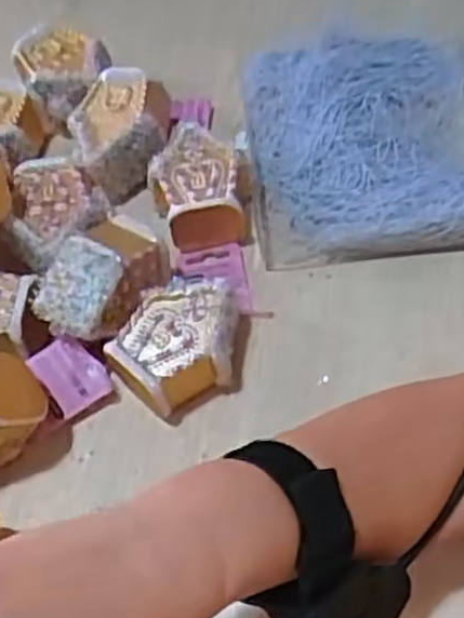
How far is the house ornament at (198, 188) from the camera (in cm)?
55.7
